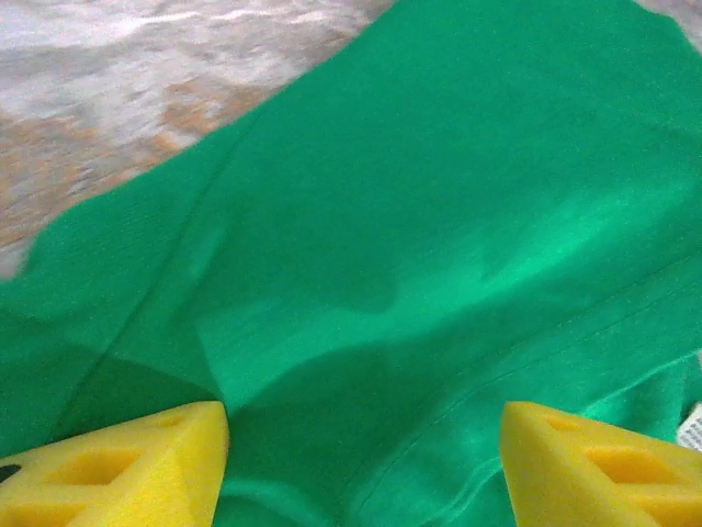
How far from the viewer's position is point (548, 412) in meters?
0.083

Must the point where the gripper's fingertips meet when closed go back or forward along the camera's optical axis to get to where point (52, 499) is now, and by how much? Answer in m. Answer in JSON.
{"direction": "back", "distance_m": 0.034}

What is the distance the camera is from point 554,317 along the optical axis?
12.6cm

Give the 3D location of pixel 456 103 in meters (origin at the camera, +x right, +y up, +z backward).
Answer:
(0.029, 0.046, -0.123)

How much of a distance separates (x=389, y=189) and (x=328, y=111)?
25mm

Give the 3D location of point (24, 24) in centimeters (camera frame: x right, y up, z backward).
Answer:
(-6.8, 4.9, -8.7)

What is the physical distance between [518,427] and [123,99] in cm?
10.8

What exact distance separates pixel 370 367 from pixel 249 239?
1.66 inches

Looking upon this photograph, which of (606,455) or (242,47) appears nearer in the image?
(606,455)

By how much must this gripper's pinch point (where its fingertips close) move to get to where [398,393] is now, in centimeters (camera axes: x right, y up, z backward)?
(0.9, 0.3, -1.4)

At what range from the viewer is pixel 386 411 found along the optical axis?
10.5 centimetres

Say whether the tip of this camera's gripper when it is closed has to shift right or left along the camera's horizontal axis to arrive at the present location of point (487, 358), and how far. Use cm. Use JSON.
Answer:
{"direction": "right", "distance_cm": 3.4}

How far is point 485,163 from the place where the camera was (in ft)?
0.401

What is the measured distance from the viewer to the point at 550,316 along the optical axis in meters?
0.126

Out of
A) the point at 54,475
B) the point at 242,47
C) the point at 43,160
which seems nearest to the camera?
the point at 54,475

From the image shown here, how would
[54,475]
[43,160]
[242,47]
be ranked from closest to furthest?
[54,475] → [43,160] → [242,47]

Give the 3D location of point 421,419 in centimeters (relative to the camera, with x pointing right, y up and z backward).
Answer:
(1.6, -3.9, -10.8)

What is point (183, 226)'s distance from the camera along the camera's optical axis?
0.092 meters

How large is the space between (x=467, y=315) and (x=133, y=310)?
0.081 meters

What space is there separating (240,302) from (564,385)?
9.2 centimetres

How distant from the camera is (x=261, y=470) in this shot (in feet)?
0.309

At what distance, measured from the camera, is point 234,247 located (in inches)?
3.78

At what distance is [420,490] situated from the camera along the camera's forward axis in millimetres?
104

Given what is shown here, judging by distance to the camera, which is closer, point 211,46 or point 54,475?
point 54,475

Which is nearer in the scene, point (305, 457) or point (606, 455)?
point (606, 455)

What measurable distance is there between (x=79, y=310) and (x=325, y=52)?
89 mm

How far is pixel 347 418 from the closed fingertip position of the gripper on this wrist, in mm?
10
